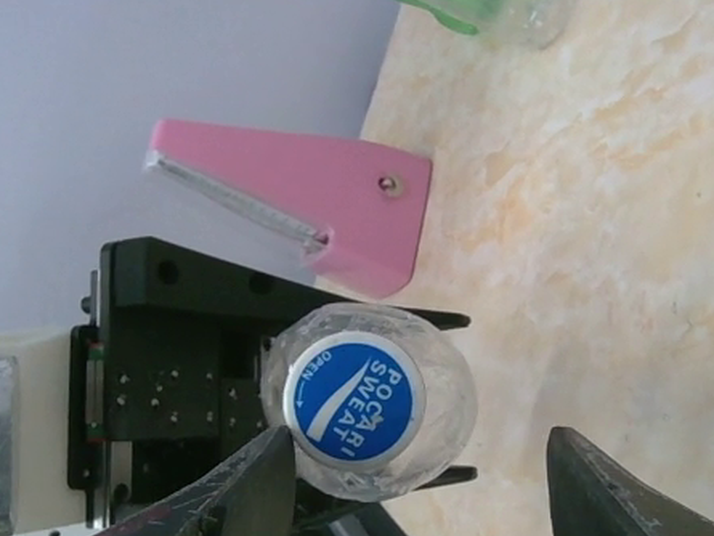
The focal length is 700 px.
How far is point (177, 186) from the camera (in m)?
0.51
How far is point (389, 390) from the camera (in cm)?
14.4
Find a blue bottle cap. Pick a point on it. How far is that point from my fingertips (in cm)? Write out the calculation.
Where the fingertips would meet: pixel (423, 439), depth ≈ 14.9 cm
Blue bottle cap: pixel (353, 403), depth ≈ 14.3 cm
Ahead = object depth - fingertip depth = 14.3 - 14.9 = -0.6 cm
Right of the fingertips ≈ -1.4 cm
Down from the fingertips ≈ -0.8 cm
Total distance = sqrt(ahead^2 + right^2 + down^2) = sqrt((-0.6)^2 + (-1.4)^2 + (-0.8)^2) = 1.7 cm
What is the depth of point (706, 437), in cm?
25.9
